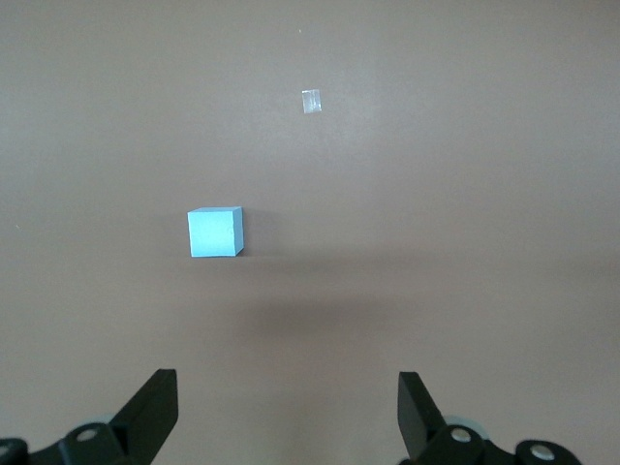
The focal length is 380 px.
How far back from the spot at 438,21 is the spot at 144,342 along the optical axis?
Just about 3.6in.
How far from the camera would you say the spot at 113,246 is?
Close to 22.0in.
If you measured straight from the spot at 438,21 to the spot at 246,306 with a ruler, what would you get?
Close to 19.0in.
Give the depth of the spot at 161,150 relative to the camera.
21.0in.
